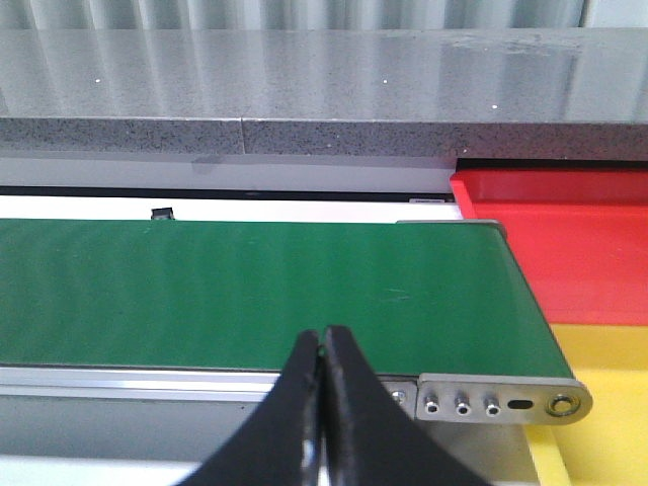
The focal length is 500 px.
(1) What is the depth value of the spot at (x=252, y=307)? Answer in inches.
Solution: The depth is 11.4 in.
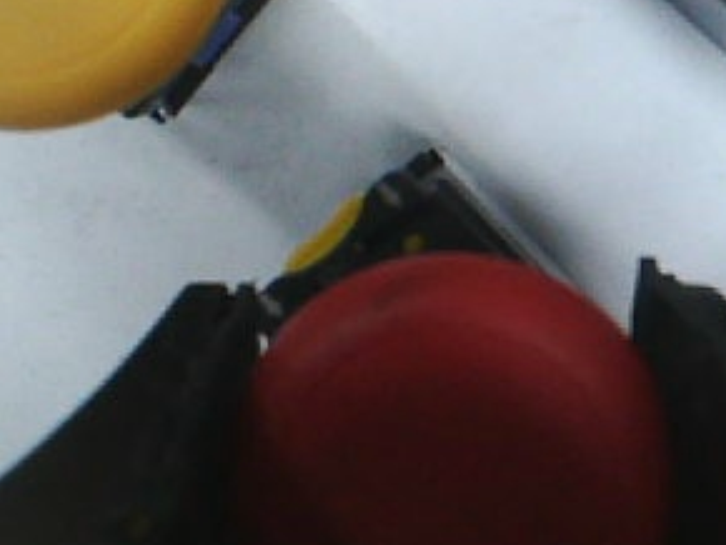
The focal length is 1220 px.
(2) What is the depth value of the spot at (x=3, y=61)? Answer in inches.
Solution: The depth is 4.3 in.
